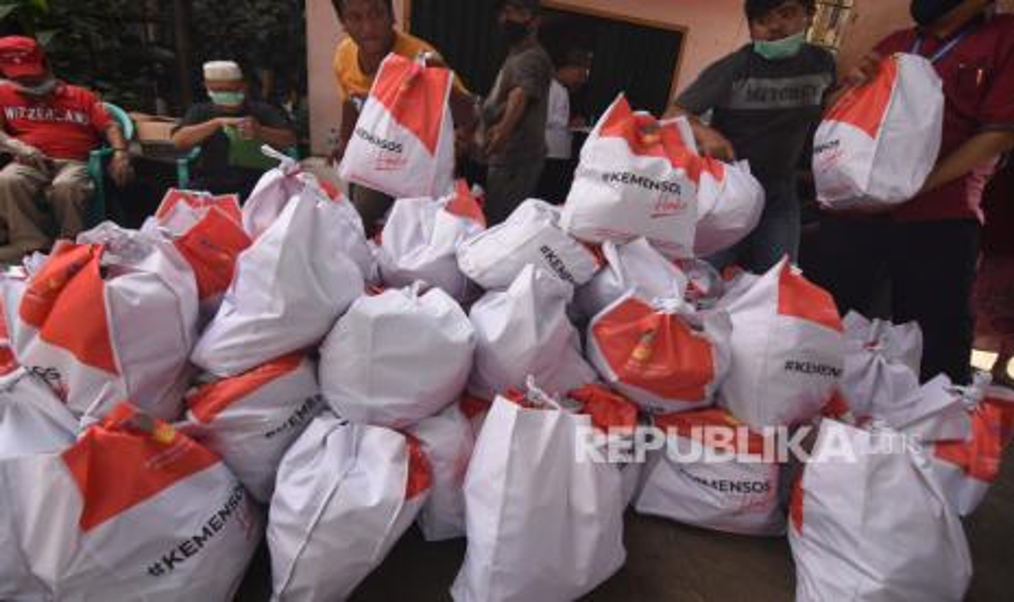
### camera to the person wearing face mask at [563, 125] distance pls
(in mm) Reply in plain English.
In this image, the depth of the person wearing face mask at [563, 125] is roughly 3412 mm.

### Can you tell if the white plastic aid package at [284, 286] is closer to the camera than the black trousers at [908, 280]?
yes

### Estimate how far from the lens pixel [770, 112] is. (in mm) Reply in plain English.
Looking through the camera, pixel [770, 112] is about 1881 mm away.

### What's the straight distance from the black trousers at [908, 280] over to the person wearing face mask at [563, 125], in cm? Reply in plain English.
The real-world distance between the black trousers at [908, 280] and the person wearing face mask at [563, 125] is approximately 198.8 cm.

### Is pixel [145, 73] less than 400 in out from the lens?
yes

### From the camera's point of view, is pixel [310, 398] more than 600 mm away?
yes

